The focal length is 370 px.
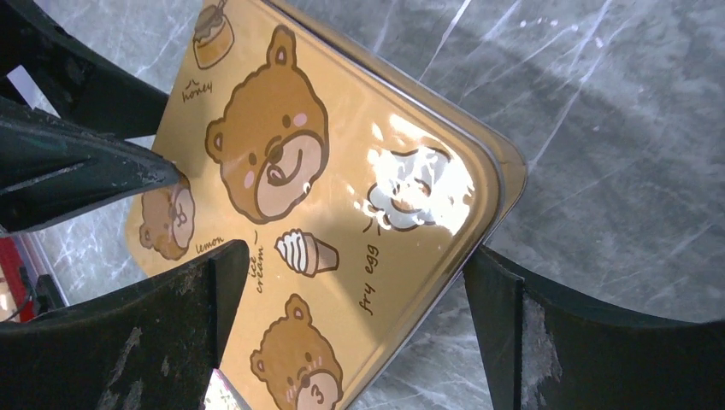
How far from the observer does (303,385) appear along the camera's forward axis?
175 mm

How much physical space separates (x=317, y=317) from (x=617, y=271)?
0.13 m

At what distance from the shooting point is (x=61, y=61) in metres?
0.20

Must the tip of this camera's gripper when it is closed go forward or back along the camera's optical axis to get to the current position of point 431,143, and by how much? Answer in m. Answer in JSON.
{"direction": "back", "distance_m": 0.024}

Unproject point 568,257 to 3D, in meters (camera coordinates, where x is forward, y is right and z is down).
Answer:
(0.166, 0.090, 0.024)

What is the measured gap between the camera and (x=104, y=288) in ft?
1.40

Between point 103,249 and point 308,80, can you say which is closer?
point 308,80

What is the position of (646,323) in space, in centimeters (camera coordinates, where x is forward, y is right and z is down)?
(6.3, 4.8, 2.1)

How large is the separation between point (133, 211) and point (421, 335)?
20.0 centimetres

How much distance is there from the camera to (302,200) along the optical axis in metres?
0.16

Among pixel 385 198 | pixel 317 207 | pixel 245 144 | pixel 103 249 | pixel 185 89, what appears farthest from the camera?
pixel 103 249

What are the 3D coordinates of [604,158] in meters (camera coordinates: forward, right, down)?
(0.156, 0.100, -0.019)

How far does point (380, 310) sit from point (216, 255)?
64 mm

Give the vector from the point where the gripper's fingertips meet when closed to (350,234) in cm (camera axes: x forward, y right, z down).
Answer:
(0.1, -0.2, -0.6)

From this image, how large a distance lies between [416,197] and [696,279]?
11.5 centimetres

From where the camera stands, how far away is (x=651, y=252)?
0.490ft

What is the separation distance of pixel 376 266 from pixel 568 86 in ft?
0.38

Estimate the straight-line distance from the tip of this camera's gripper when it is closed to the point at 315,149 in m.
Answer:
0.04

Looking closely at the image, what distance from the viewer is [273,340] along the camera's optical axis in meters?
0.18

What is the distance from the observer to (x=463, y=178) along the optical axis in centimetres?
12.0

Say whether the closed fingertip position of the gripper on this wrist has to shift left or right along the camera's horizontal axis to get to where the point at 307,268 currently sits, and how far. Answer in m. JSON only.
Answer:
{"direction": "left", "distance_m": 0.022}

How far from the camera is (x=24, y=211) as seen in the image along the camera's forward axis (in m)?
0.18

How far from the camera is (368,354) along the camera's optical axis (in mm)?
149

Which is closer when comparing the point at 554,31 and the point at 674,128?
the point at 674,128

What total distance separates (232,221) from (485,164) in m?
0.13

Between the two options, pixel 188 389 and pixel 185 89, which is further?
pixel 185 89

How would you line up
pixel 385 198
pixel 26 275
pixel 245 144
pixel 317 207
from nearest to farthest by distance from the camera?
1. pixel 385 198
2. pixel 317 207
3. pixel 245 144
4. pixel 26 275
